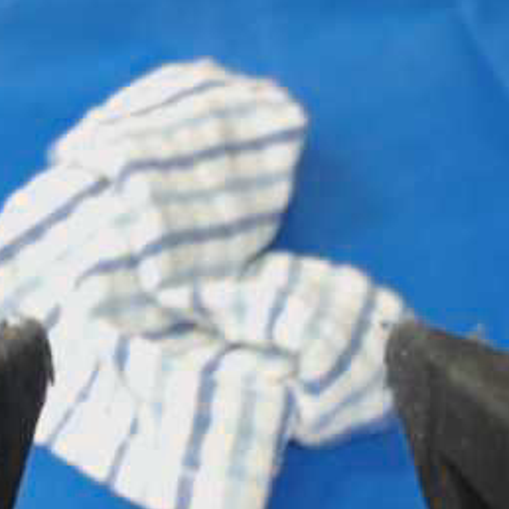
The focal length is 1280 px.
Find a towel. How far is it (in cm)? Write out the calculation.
Pixel: (210, 350)
Opposite edges: (39, 174), (372, 426)
Size in the image = sqrt((372 - 39)^2 + (426 - 174)^2) = 418 px
Real size ≈ 14.2 cm
Distance from the camera = focal length * real size / size in the image = 1280 * 14.2 / 418 = 43.5 cm
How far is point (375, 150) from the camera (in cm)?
50.8
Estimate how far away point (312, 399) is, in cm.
38.9
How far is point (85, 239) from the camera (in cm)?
41.5
